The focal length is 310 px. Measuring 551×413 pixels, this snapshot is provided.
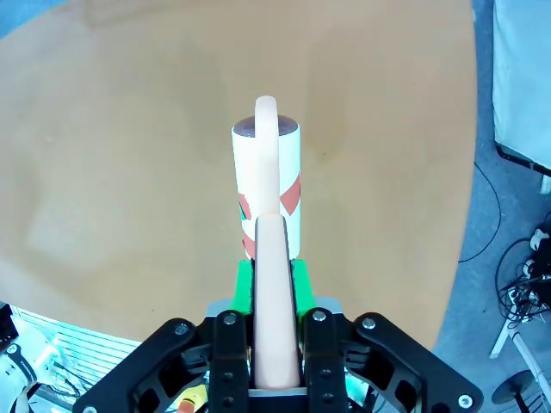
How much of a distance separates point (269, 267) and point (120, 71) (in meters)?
0.38

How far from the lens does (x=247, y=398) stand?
7.7cm

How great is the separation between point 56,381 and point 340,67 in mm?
1038

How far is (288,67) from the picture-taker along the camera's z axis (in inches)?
13.43

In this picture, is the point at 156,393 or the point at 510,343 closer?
the point at 156,393

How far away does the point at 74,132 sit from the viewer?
0.40 meters

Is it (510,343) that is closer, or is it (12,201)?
(12,201)

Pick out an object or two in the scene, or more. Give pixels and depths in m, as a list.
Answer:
- table [129, 129]: 0.385 m
- lint roller [267, 180]: 0.177 m

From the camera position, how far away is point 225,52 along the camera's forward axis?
34.1 centimetres

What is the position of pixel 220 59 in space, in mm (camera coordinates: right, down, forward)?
(-67, -186, 345)

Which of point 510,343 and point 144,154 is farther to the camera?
point 510,343

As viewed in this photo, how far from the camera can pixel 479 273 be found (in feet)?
4.67

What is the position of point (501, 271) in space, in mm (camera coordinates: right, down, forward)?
(1262, 330, 1407)

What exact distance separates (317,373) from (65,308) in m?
0.64

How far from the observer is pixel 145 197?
0.41m

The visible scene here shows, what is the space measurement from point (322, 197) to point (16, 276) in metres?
0.67

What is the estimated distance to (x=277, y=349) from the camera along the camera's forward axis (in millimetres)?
101

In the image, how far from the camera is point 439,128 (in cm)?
34.4
